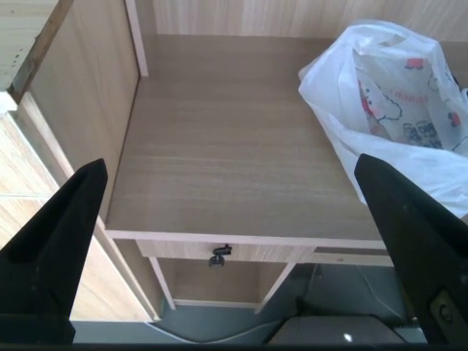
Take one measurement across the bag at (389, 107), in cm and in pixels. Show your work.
Actual size ≈ 30.8 cm
Endpoints: (338, 37), (466, 213)
Size in the image = √((466 − 338)² + (213 − 37)²) = 218 px
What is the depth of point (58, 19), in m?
0.292
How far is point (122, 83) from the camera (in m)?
0.503
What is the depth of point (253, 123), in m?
0.552
